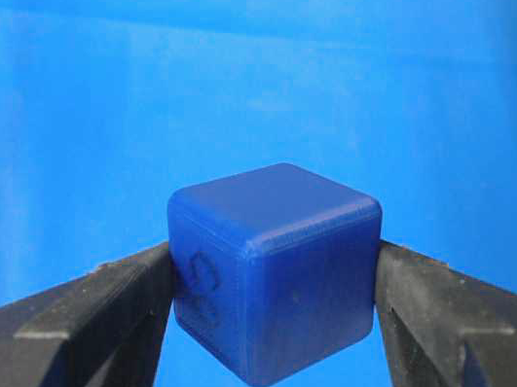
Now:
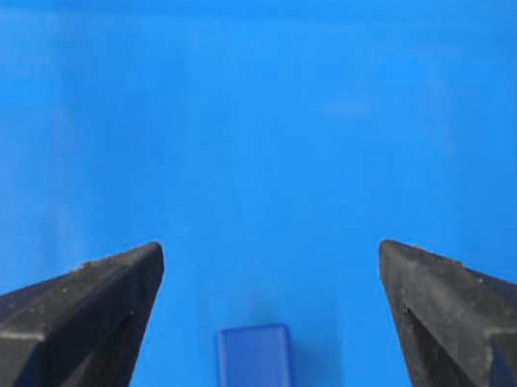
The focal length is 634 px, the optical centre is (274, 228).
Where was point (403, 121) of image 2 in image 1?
[310, 102]
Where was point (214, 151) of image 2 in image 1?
[143, 118]
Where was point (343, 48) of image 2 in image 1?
[260, 38]
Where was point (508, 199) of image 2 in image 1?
[396, 171]
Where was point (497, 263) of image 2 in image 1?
[384, 223]
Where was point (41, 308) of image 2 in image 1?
on the gripper
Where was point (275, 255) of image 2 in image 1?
hidden
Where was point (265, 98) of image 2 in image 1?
[190, 76]
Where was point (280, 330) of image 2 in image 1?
hidden
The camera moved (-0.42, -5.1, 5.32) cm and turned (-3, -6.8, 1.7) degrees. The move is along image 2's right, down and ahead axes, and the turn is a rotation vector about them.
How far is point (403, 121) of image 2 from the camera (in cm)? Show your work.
Same point in image 1: (310, 102)
Lens distortion: small
With the camera's turn undone = (310, 102) rotated by (3, 6.8, -1.7) degrees = (383, 63)
Shift in y = 63 - 121 = -58 px
Pixels from centre = 63 - 228 = -165 px
Depth = (focal length * move down - pixels from centre * move ahead) / shift = (634 * (-5.1) - (-165) * 5.32) / (-58) = (-3233.4 - (-877.8)) / (-58) = -2355.6 / (-58) = 40.6 cm
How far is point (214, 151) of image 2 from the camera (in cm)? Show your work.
Same point in image 1: (143, 118)
Lens distortion: small
With the camera's turn undone = (143, 118) rotated by (3, 6.8, -1.7) degrees = (215, 88)
Shift in y = 88 - 151 = -63 px
Pixels from centre = 88 - 228 = -140 px
Depth = (focal length * move down - pixels from centre * move ahead) / shift = (634 * (-5.1) - (-140) * 5.32) / (-63) = (-3233.4 - (-744.8)) / (-63) = -2488.6 / (-63) = 39.5 cm
